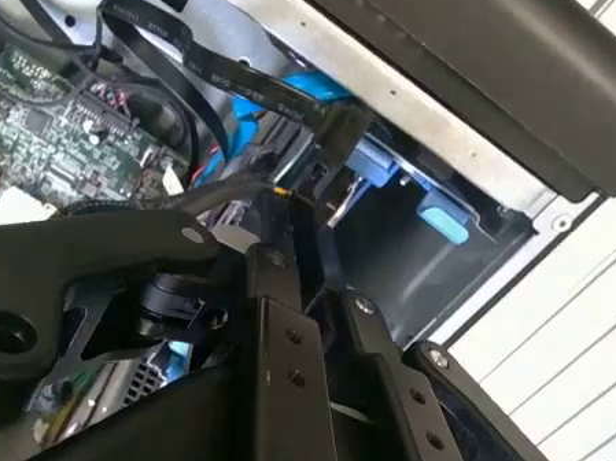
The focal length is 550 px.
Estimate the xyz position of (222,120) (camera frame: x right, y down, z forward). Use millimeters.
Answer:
(-34, -43, 214)

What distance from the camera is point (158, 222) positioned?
10.7cm

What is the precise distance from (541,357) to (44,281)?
1.204 feet

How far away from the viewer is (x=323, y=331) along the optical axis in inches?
4.80

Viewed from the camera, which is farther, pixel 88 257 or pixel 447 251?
pixel 447 251

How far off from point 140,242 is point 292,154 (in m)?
0.081

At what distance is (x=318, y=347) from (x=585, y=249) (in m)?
0.299

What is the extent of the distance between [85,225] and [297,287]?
4.6 centimetres

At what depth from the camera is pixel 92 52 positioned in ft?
0.911

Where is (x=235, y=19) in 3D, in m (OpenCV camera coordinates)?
(-0.027, -0.077, 0.199)

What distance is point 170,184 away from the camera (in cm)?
25.9

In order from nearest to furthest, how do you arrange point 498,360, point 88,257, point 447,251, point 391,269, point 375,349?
point 88,257 < point 375,349 < point 447,251 < point 391,269 < point 498,360

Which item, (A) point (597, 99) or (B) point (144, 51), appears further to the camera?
(B) point (144, 51)

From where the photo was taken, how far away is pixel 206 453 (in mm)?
72

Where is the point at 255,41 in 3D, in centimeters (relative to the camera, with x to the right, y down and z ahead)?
(-1.9, -6.9, 20.2)

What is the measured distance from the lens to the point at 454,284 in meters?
0.184

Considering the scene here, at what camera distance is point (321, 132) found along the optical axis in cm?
13.3

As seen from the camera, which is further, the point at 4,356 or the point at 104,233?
the point at 104,233

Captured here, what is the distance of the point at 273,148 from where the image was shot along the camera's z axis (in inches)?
7.39

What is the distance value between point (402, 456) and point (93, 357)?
2.44 inches

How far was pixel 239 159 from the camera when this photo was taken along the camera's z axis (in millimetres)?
208

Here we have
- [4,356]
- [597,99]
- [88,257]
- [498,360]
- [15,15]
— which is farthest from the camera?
[498,360]

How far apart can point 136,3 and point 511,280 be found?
139mm
